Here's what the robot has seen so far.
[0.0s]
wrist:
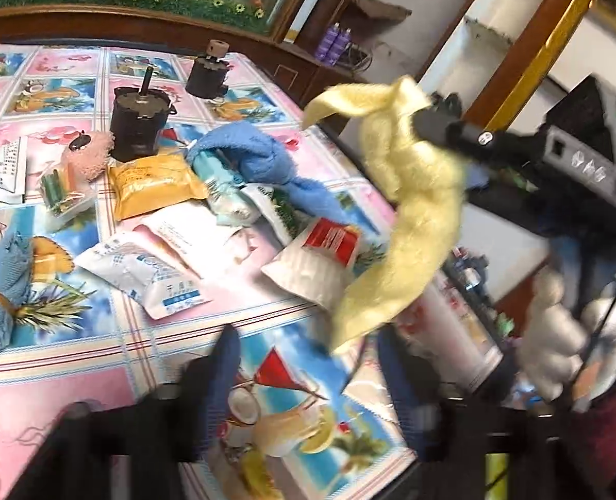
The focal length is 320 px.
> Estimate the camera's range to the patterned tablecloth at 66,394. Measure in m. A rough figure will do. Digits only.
0.13
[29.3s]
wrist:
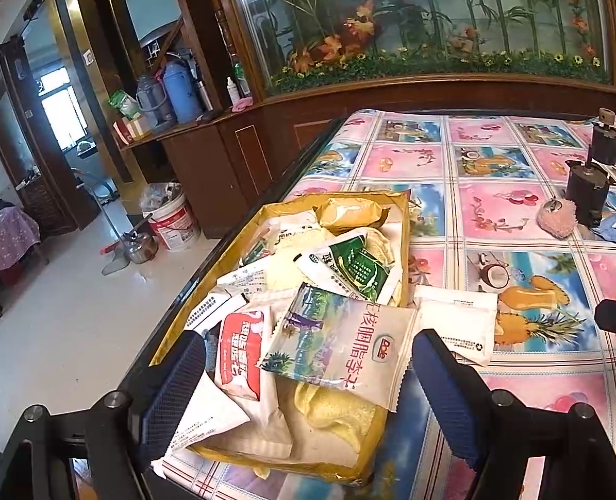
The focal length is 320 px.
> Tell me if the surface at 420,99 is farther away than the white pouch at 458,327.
Yes.
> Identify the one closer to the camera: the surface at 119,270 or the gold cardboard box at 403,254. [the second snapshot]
gold cardboard box at 403,254
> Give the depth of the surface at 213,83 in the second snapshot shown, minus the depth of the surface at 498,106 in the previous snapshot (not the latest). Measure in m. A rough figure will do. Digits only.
0.42
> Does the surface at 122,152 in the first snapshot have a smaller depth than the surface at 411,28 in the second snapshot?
Yes.
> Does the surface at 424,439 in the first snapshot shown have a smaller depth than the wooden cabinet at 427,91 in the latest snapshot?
Yes.
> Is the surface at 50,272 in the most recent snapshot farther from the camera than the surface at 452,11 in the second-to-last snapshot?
Yes.
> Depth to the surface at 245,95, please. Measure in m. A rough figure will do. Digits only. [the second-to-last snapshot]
0.51
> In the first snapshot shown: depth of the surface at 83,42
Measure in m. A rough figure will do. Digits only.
0.42
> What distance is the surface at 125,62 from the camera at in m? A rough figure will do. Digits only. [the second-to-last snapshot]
0.44
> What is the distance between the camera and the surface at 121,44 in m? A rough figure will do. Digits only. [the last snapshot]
1.59
